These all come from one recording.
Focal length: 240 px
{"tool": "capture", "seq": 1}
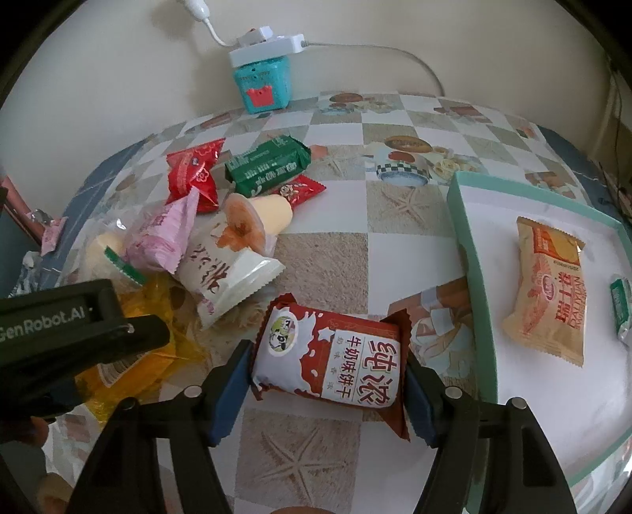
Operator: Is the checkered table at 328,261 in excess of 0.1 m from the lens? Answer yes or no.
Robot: yes
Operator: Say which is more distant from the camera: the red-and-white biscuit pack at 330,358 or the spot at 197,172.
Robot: spot at 197,172
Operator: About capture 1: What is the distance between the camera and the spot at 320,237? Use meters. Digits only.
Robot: 0.174
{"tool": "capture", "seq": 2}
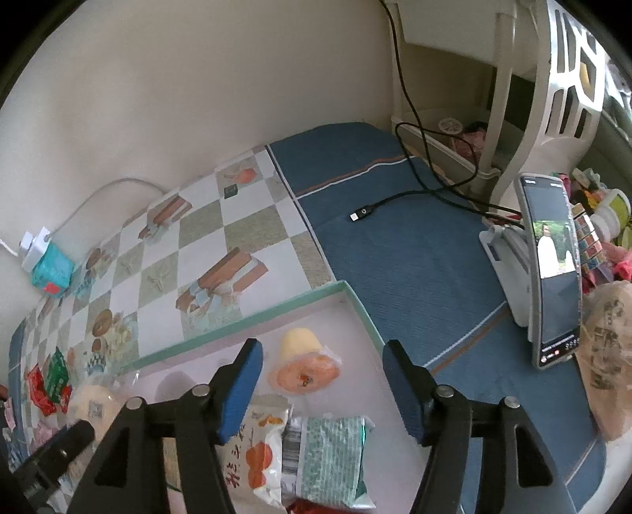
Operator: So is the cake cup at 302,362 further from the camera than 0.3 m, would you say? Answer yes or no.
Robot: no
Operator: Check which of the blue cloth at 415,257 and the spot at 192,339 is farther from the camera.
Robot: blue cloth at 415,257
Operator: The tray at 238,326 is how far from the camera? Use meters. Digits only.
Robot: 0.177
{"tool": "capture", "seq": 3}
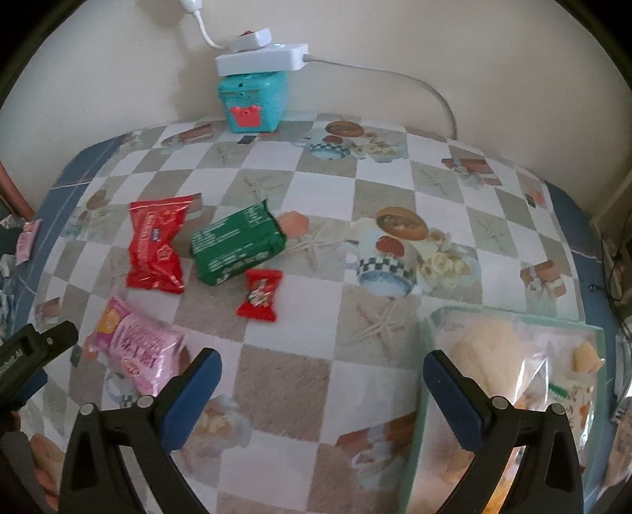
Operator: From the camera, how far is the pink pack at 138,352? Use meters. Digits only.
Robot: 0.129
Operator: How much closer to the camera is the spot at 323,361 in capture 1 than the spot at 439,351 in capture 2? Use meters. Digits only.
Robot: 0.070
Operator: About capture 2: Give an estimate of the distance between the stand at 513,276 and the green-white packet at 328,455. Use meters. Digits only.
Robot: 0.222
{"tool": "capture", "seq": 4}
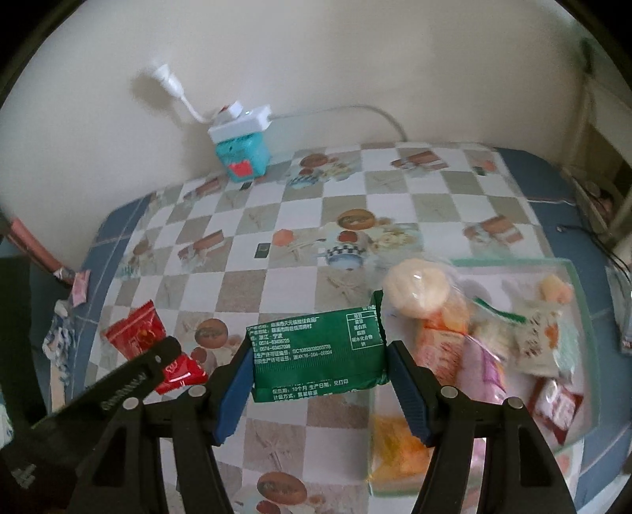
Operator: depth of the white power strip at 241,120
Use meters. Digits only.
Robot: 0.324
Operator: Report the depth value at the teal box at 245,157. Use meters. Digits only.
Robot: 0.379
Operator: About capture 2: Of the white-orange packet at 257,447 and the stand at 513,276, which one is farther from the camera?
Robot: stand
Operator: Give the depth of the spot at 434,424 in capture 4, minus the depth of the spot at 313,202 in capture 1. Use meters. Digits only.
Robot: -0.131
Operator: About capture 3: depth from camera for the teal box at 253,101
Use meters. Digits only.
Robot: 0.236
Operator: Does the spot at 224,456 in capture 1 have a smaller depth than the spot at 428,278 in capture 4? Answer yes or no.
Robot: yes
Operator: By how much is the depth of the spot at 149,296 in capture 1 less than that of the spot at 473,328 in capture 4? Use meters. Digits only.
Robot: 0.069
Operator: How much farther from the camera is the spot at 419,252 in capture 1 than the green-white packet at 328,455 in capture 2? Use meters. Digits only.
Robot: 0.039
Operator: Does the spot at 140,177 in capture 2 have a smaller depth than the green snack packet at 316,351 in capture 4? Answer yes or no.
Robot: no
